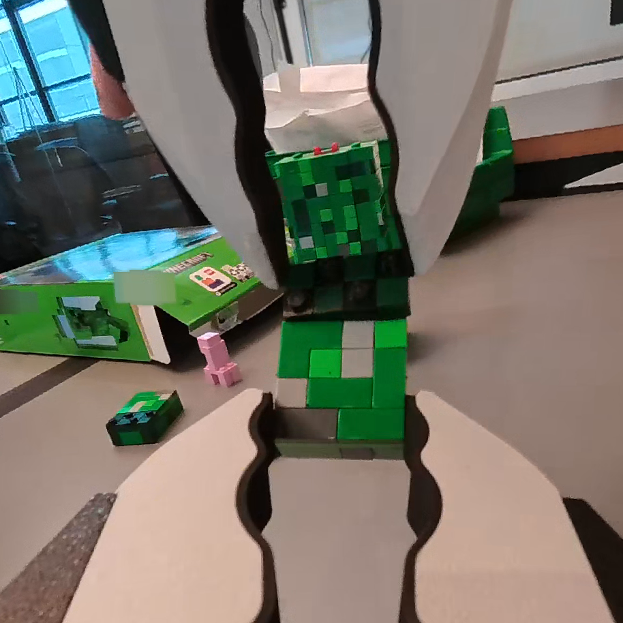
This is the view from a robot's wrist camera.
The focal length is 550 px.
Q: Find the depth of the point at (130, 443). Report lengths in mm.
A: 367 millimetres.
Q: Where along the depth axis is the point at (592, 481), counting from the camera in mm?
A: 241 millimetres.
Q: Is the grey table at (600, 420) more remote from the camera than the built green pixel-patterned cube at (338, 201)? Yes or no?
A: No.
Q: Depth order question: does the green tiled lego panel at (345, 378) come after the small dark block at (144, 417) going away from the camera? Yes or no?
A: No.
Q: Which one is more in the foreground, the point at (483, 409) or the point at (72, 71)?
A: The point at (483, 409).
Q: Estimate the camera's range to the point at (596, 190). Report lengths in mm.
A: 815 millimetres.
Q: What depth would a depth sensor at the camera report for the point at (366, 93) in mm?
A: 631 millimetres.
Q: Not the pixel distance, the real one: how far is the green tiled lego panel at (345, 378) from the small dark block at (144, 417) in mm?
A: 268 millimetres.
